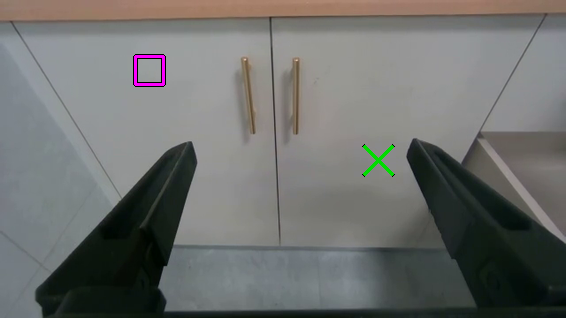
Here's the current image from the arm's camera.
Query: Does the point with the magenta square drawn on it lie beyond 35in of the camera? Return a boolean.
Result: False
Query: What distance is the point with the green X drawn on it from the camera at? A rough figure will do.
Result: Roughly 26in.
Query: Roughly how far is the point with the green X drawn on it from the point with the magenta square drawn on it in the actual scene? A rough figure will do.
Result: Roughly 20in.
